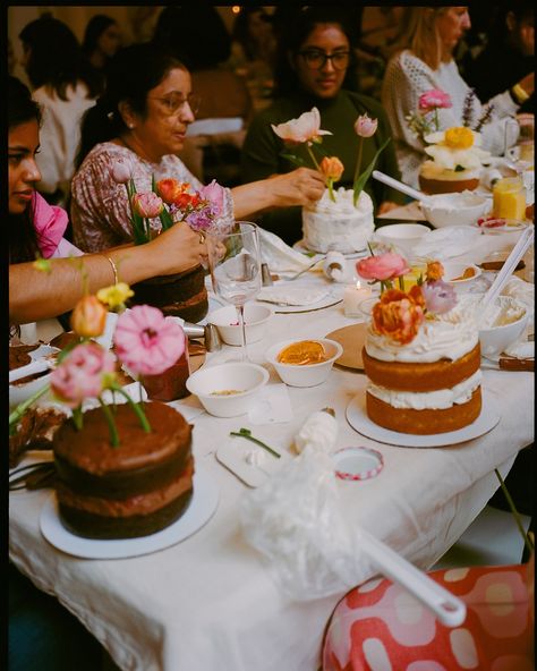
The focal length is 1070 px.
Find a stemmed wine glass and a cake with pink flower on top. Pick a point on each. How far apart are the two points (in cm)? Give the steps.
Stemmed wine glass: at (236, 269), depth ≈ 162.5 cm
Cake with pink flower on top: at (124, 436), depth ≈ 123.2 cm
Gap in the image plane ≈ 24.8 cm
Depth gap = 162.5 - 123.2 = 39.3 cm
Straight-line distance = √(gap in the image plane² + depth gap²) = √(24.8² + 39.3²) = 46.5 cm
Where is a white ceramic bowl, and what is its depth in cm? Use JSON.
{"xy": [228, 382], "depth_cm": 154.3}
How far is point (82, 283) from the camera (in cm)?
173.1
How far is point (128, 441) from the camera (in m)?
1.225
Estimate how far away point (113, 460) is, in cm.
120.2
